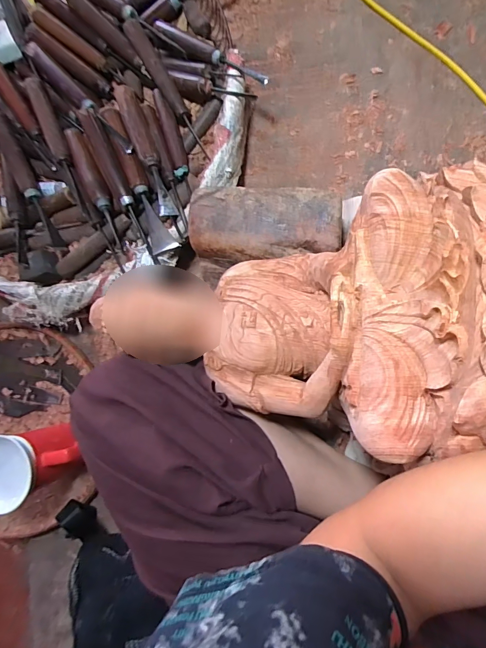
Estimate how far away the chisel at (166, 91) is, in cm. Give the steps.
Edge pixels: (127, 17), (209, 160)
Real span ~ 20.2 cm
Span in pixels = sqrt((209 - 127)**2 + (160 - 17)**2) = 165 px
Focal length ~ 360 px
Depth = focal length * real span / span in pixels = 360 * 20.2 / 165 = 44.1 cm
